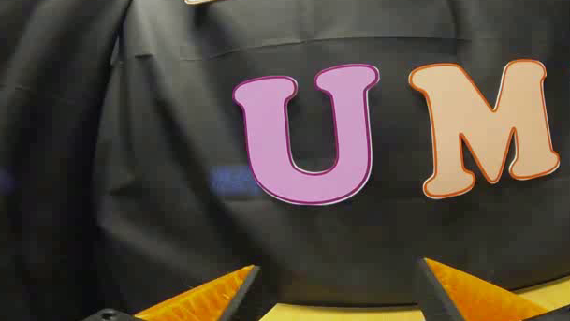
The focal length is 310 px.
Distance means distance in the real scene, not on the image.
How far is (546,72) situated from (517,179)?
0.295 meters

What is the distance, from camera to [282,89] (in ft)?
2.046

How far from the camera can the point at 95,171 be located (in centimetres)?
66.3

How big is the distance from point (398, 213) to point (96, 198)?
0.719 metres

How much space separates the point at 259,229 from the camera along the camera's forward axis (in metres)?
0.648

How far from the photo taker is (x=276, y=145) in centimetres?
63.0

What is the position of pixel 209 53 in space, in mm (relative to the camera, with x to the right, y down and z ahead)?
(-194, -288, 675)

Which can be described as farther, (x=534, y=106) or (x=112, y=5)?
(x=112, y=5)

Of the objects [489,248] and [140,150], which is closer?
[489,248]

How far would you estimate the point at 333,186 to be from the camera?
23.35 inches

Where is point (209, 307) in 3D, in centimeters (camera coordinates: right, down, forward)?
(-3.4, 6.9, 10.8)

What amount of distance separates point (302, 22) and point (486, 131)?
0.490 metres

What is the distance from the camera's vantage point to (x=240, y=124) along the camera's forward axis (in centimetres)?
66.1

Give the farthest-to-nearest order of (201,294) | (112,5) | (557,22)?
(112,5) > (557,22) > (201,294)

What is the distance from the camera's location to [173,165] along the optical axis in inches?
26.76

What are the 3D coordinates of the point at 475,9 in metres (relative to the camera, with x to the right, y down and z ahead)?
(0.435, -0.398, 0.509)

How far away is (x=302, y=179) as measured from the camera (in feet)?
2.015

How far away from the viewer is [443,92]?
1.730ft

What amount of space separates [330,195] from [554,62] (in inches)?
25.17

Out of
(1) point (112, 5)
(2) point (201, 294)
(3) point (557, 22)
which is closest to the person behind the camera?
(2) point (201, 294)

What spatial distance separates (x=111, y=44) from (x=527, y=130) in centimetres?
104.5

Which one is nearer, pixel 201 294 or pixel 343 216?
pixel 201 294

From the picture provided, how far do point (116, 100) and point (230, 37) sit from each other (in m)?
0.347
